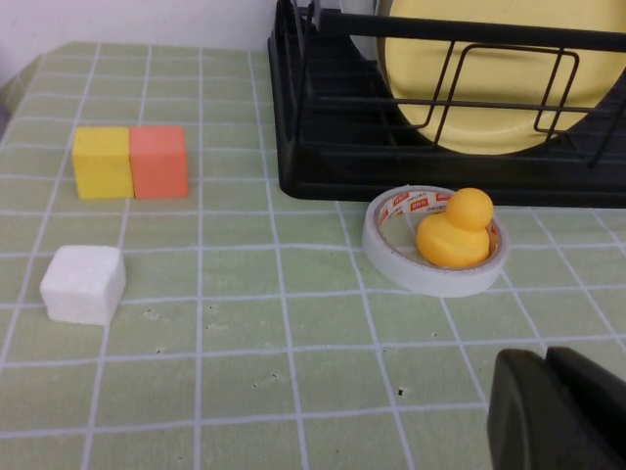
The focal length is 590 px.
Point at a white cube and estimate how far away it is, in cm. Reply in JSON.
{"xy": [83, 284], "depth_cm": 31.9}
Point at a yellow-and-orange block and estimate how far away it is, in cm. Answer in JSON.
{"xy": [130, 162], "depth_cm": 40.6}
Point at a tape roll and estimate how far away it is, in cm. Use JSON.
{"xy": [399, 269], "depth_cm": 37.3}
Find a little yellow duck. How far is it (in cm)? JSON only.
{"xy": [455, 230], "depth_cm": 38.5}
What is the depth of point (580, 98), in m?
0.47
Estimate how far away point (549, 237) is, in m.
0.43
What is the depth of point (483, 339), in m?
0.35
